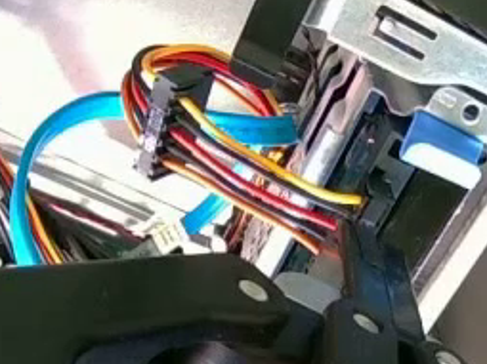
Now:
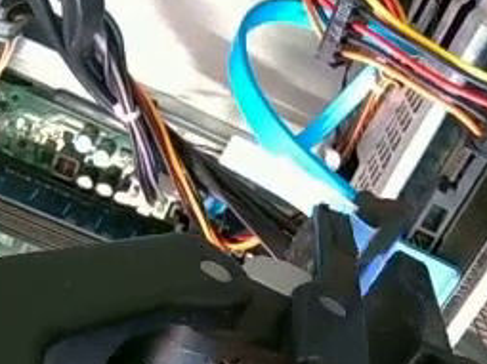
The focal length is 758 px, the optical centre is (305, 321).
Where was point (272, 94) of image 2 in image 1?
hidden
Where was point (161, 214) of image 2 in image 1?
hidden
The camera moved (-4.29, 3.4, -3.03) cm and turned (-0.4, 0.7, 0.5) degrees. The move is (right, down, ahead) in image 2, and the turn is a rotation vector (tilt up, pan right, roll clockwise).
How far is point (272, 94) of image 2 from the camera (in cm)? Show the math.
In image 1: hidden, so can't triangulate
Depth ≈ 34.8 cm
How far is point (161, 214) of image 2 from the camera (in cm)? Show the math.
In image 1: hidden, so can't triangulate
Depth ≈ 33.8 cm
